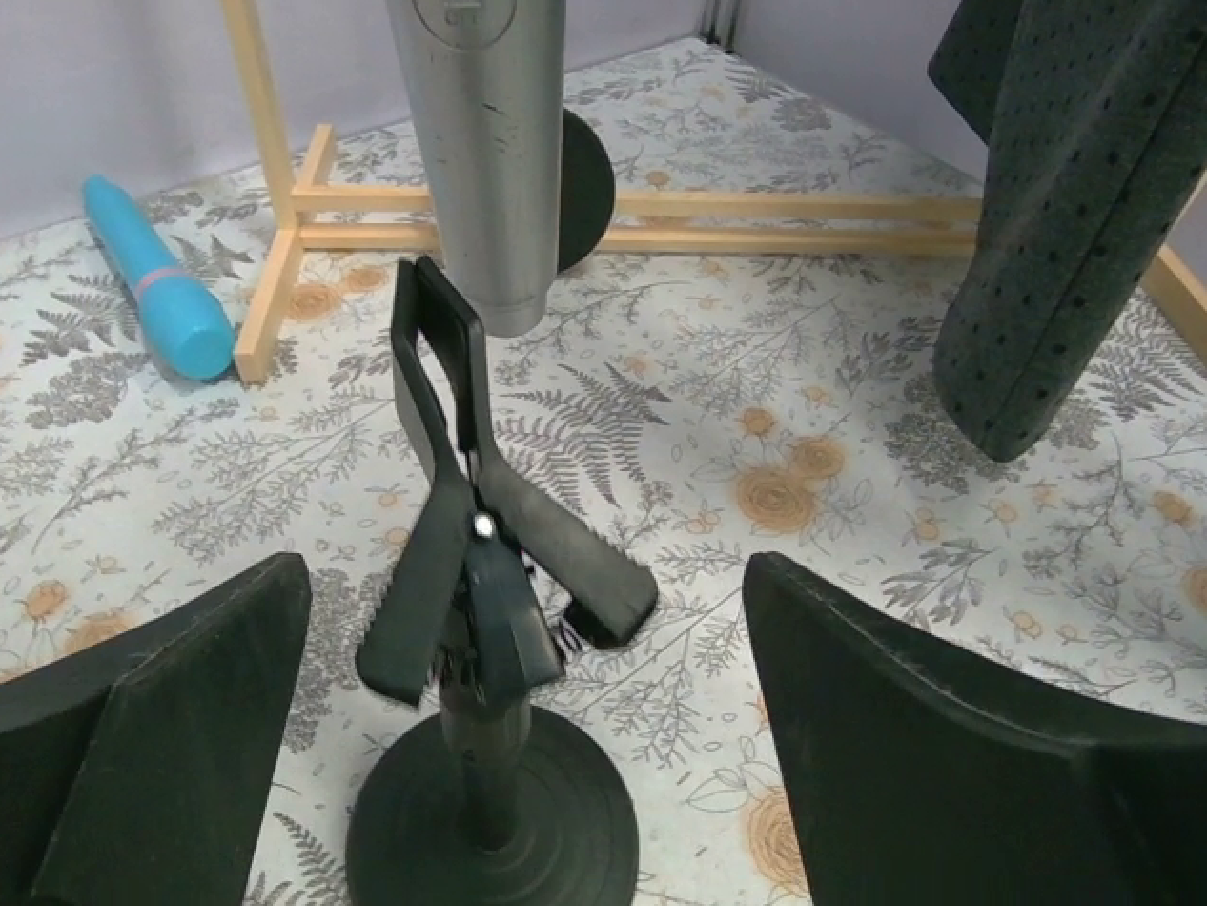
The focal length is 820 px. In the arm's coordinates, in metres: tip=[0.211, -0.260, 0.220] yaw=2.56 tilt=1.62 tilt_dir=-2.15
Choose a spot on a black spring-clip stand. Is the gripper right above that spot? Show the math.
Black spring-clip stand: pixel (490, 821)
Going straight down, the gripper lands at: (530, 594)
Gap right in the picture ≈ -0.009 m
Gap up in the picture ≈ 0.011 m, ignoring height (the point only appears below the landing spot because of the viewpoint)
Picture right, in the arm's axes = (cos(yaw), sin(yaw)) = (cos(2.56), sin(2.56)) = (-0.836, 0.549)
Picture up, in the arm's axes = (-sin(yaw), cos(yaw)) = (-0.549, -0.836)
Move = gap right · picture right + gap up · picture up = -0.009 · (-0.836, 0.549) + 0.011 · (-0.549, -0.836) = (0.001, -0.014) m
New position = tip + move = (0.211, -0.260) + (0.001, -0.014) = (0.212, -0.274) m
Length of the move = √(0.001² + (-0.014)²) = 0.014 m
Lined up (within 0.02 m)? 0.014 < 0.02, so yes
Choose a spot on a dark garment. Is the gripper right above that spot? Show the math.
Dark garment: pixel (1082, 185)
Going straight down, the gripper lands at: (530, 594)
Gap right in the picture ≈ 0.213 m
Gap up in the picture ≈ 0.204 m
Picture right, in the arm's axes = (cos(yaw), sin(yaw)) = (cos(2.56), sin(2.56)) = (-0.836, 0.549)
Picture up, in the arm's axes = (-sin(yaw), cos(yaw)) = (-0.549, -0.836)
Move = gap right · picture right + gap up · picture up = 0.213 · (-0.836, 0.549) + 0.204 · (-0.549, -0.836) = (-0.290, -0.054) m
New position = tip + move = (0.211, -0.260) + (-0.290, -0.054) = (-0.079, -0.314) m
Length of the move = √((-0.290)² + (-0.054)²) = 0.295 m
Lined up (within 0.02 m)? 0.295 ≥ 0.02, so no
